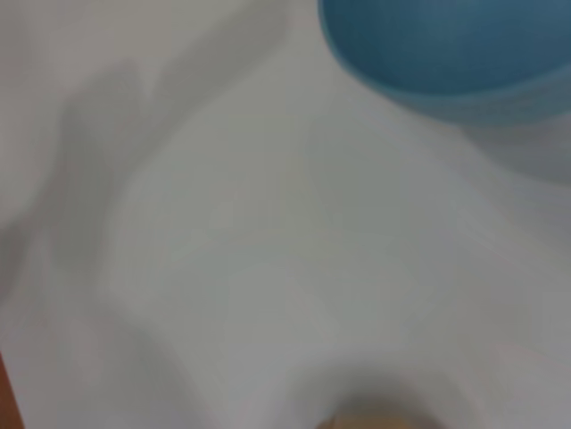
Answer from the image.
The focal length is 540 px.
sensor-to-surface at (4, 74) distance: 20.2 in
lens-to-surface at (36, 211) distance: 16.1 in
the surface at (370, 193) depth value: 11.5 in
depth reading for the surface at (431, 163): 11.1 in
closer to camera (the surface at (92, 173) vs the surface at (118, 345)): the surface at (118, 345)
